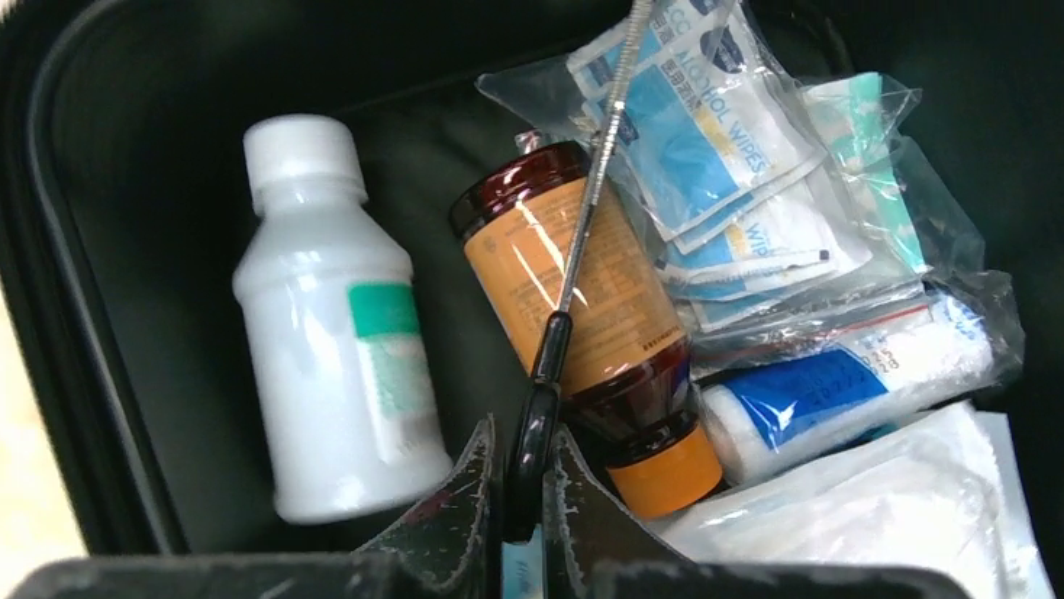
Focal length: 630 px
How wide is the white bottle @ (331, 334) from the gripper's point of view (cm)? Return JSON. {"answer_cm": 4.1}
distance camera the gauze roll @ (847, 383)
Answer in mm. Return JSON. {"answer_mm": 169}
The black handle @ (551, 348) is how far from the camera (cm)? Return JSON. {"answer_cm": 13.0}
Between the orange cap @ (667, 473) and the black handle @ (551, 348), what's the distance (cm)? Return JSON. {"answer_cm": 5.0}
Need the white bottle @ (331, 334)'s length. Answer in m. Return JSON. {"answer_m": 0.103}
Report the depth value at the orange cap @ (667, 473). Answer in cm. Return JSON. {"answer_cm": 15.6}
